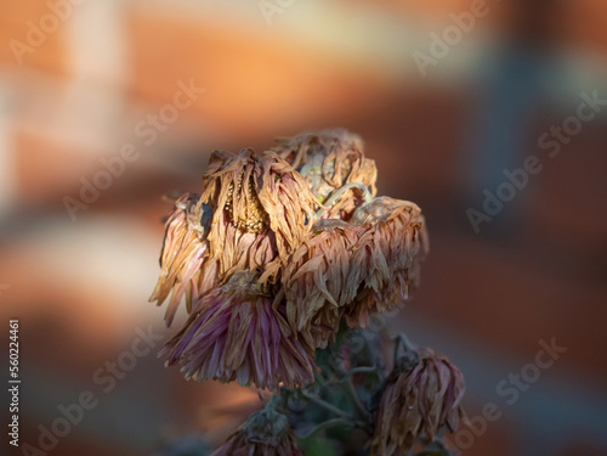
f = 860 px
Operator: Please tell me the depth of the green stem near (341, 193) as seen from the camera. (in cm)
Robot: 27.0 cm.
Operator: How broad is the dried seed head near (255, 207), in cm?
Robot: 3.7 cm.
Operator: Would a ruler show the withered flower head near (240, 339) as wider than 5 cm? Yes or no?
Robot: No.
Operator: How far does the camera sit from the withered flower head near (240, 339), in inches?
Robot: 9.3 in.
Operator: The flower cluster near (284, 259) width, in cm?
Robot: 7.9 cm.
